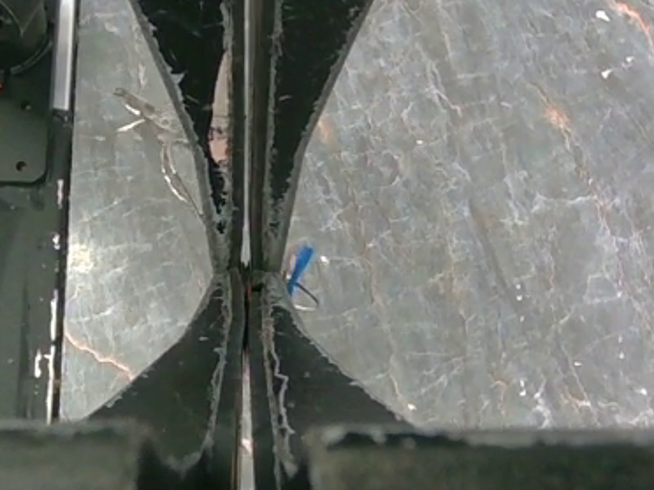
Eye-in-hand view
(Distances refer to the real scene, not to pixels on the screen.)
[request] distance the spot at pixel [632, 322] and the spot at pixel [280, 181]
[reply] roughly 45.0 centimeters
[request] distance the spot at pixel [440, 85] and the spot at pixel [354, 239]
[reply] roughly 13.0 centimeters
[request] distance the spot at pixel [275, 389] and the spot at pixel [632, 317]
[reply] roughly 48.7 centimeters
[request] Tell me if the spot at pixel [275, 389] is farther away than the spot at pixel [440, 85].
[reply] nope
